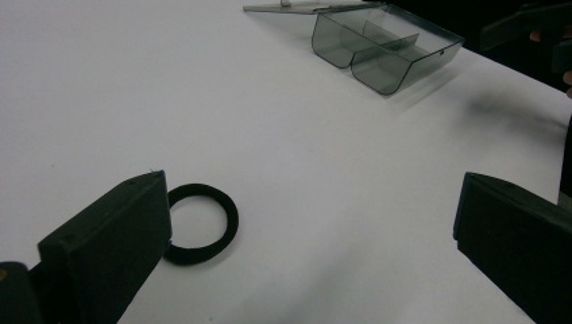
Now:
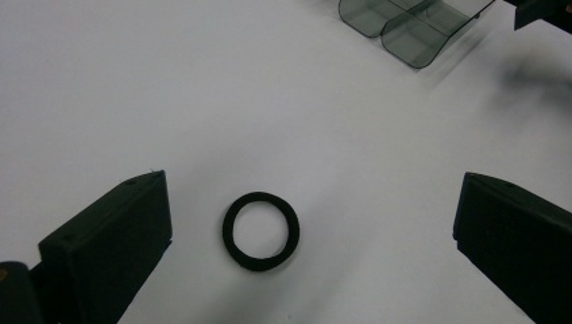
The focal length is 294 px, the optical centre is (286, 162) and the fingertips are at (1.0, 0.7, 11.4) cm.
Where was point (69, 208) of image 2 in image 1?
out of view
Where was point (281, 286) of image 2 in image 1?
[207, 285]
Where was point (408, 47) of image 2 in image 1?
[378, 78]
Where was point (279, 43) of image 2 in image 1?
[251, 67]
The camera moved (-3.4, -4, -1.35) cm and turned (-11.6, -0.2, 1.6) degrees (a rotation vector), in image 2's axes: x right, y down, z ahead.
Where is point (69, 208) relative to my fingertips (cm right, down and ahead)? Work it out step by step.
Match in image 1: out of view, so can't triangulate
Depth by eye ≈ 16.6 cm
Right of the camera = (x - centre x) * depth / focal length = (69 - 286) * 16.6 / 294 = -12.3 cm
Down from the camera = (y - centre y) * depth / focal length = (208 - 162) * 16.6 / 294 = 2.6 cm
Offset = (right, down, depth) - fingertips = (-12.3, 2.6, 16.6) - (1.0, 0.7, 11.4) = (-13.3, 1.9, 5.2) cm
Between the fingers? no
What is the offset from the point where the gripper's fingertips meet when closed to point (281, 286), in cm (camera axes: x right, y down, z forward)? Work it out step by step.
Match in image 1: (207, 285)
Lens distortion: small
Without the rotation = (207, 285) rotated by (11.6, 0.2, -1.6) degrees = (215, 222)
Disparity in x = 215 - 281 = -66 px
Pixels from centre = 215 - 286 = -71 px
Depth = (focal length * move right - pixels from centre * move ahead) / disparity = (294 * (-3.4) - (-71) * (-1.35)) / (-66) = (-999.6 - 95.85) / (-66) = -1095.45 / (-66) = 16.6 cm
Right of the camera = (x - centre x) * depth / focal length = (281 - 286) * 16.6 / 294 = -0.3 cm
Down from the camera = (y - centre y) * depth / focal length = (286 - 162) * 16.6 / 294 = 7.0 cm
Offset = (right, down, depth) - fingertips = (-0.3, 7.0, 16.6) - (1.0, 0.7, 11.4) = (-1.3, 6.3, 5.2) cm
Between the fingers? no
